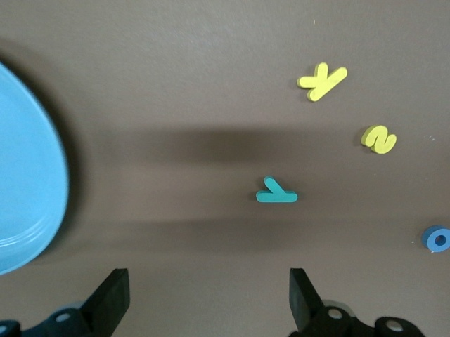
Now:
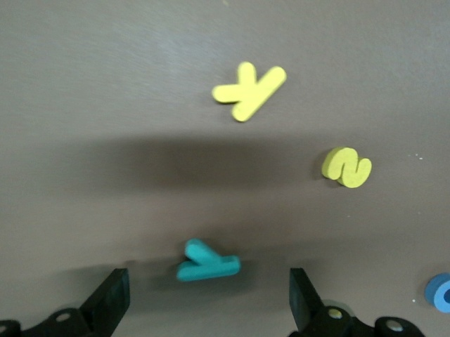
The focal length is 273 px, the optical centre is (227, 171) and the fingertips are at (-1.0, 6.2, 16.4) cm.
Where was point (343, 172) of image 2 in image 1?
[376, 142]
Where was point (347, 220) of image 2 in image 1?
[373, 177]
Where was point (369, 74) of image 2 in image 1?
[404, 75]
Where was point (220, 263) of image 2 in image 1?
[284, 194]
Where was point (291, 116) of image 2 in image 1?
[346, 100]
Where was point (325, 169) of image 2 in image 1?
[364, 139]
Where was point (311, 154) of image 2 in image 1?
[355, 127]
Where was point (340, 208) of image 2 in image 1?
[370, 168]
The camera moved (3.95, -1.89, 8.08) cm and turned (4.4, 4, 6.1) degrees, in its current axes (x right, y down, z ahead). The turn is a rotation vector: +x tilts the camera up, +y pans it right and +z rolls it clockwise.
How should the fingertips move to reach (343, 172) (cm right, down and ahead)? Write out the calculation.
Match in image 1: (376, 142)
Lens distortion: small
Corrected for the turn = (376, 142) rotated by (-4.4, -4, -6.1) degrees = (349, 150)
Shift in y = 150 − 172 = -22 px
Pixels from centre = 150 − 171 = -21 px
Depth = (focal length × move down − pixels from centre × move ahead) ÷ shift = (273 × (-1.89) − (-21) × 8.08) ÷ (-22) = (-515.97 − (-169.68)) ÷ (-22) = -346.29 ÷ (-22) = 15.7 cm
Right of the camera = (x − centre x) × depth ÷ focal length = (343 − 227) × 15.7 ÷ 273 = 6.7 cm
Down from the camera = (y − centre y) × depth ÷ focal length = (172 − 171) × 15.7 ÷ 273 = 0.1 cm
Offset = (right, down, depth) − fingertips = (6.7, 0.1, 15.7) − (-1.0, 6.2, 16.4) = (7.7, -6.1, -0.7) cm
Is that point where the fingertips would close? no
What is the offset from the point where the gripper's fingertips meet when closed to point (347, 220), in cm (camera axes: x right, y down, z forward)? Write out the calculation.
Match in image 1: (373, 177)
Lens distortion: small
Corrected for the turn = (373, 177) rotated by (-4.4, -4, -6.1) degrees = (351, 183)
Shift in y = 183 − 220 = -37 px
Pixels from centre = 183 − 171 = 12 px
Depth = (focal length × move down − pixels from centre × move ahead) ÷ shift = (273 × (-1.89) − 12 × 8.08) ÷ (-37) = (-515.97 − 96.96) ÷ (-37) = -612.93 ÷ (-37) = 16.6 cm
Right of the camera = (x − centre x) × depth ÷ focal length = (347 − 227) × 16.6 ÷ 273 = 7.3 cm
Down from the camera = (y − centre y) × depth ÷ focal length = (220 − 171) × 16.6 ÷ 273 = 3.0 cm
Offset = (right, down, depth) − fingertips = (7.3, 3.0, 16.6) − (-1.0, 6.2, 16.4) = (8.3, -3.2, 0.2) cm
Is that point where the fingertips would close? no
